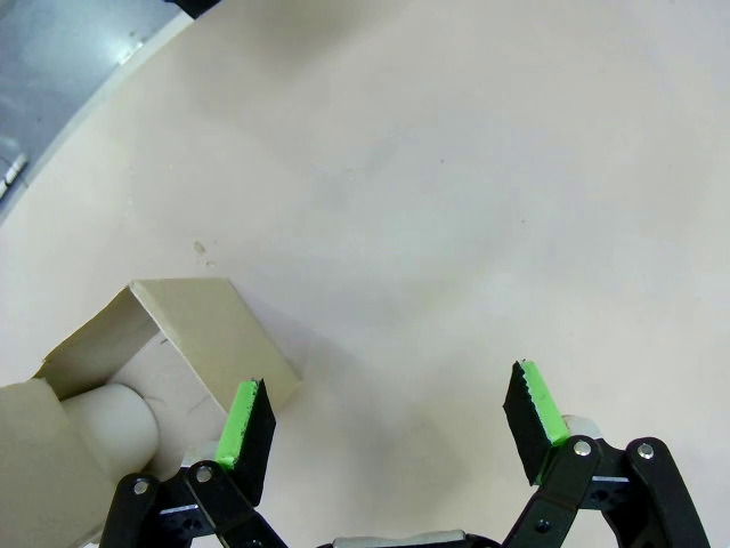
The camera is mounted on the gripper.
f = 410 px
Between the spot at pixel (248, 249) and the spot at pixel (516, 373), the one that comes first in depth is the spot at pixel (516, 373).
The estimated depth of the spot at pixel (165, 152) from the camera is 0.268 metres.
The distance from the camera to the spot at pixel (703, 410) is 0.203 metres.
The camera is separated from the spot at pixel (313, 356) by 0.244 metres.
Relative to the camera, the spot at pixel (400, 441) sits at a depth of 0.233 metres.
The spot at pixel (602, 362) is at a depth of 0.217 metres.
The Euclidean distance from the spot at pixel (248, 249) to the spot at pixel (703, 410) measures 0.326 metres.
